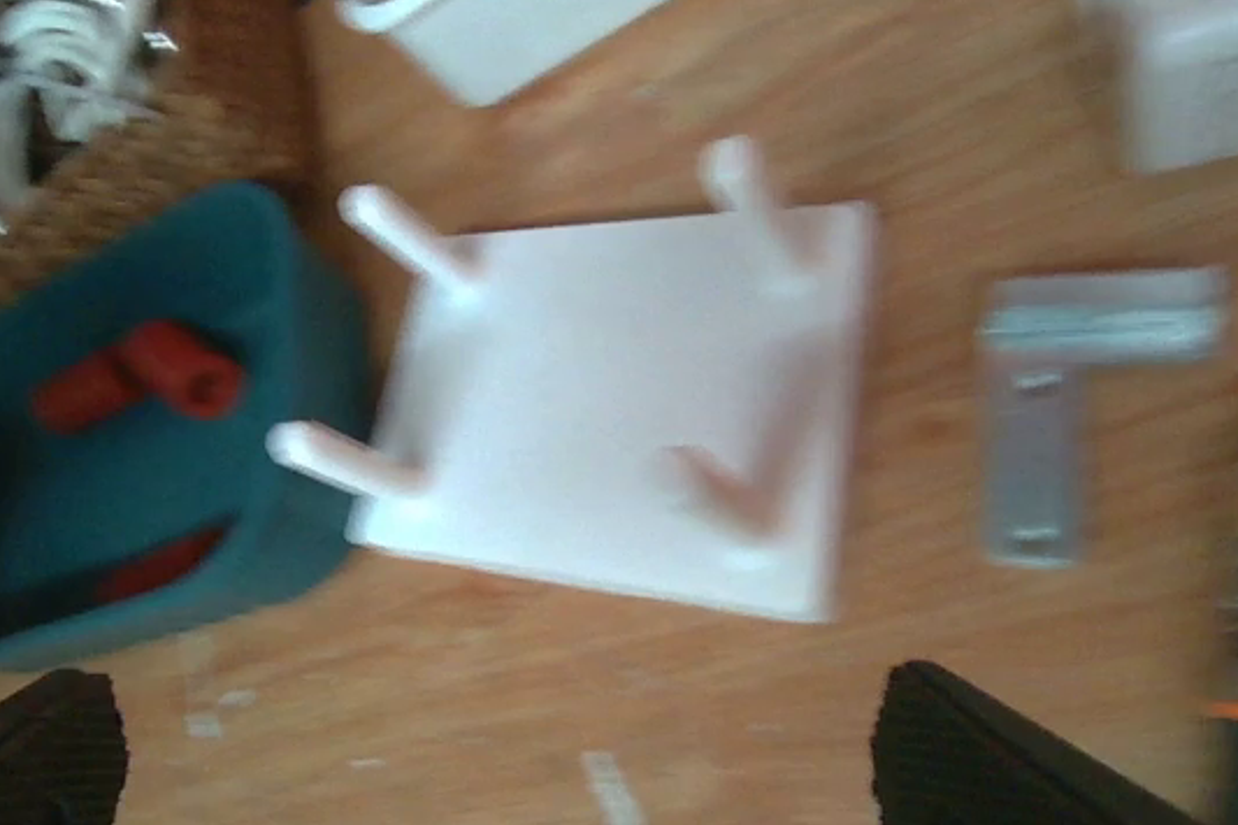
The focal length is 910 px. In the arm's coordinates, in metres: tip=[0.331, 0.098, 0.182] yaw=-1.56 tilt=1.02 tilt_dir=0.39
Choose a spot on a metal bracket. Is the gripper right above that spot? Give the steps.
Metal bracket: pixel (1055, 428)
Where the gripper would land: (848, 777)
Gap right in the image ≈ 0.064 m
Gap up in the image ≈ 0.077 m
Image right, in the arm's axes = (cos(yaw), sin(yaw)) = (cos(-1.56), sin(-1.56)) = (0.011, -1.000)
Image up, in the arm's axes = (-sin(yaw), cos(yaw)) = (1.000, 0.011)
Move = gap right × image right + gap up × image up = 0.064 × (0.011, -1.000) + 0.077 × (1.000, 0.011) = (0.078, -0.063) m
New position = tip + move = (0.331, 0.098) + (0.078, -0.063) = (0.409, 0.035) m
Length of the move = √(0.078² + (-0.063)²) = 0.100 m
Lined up (within 0.02 m)? 0.100 ≥ 0.02, so no
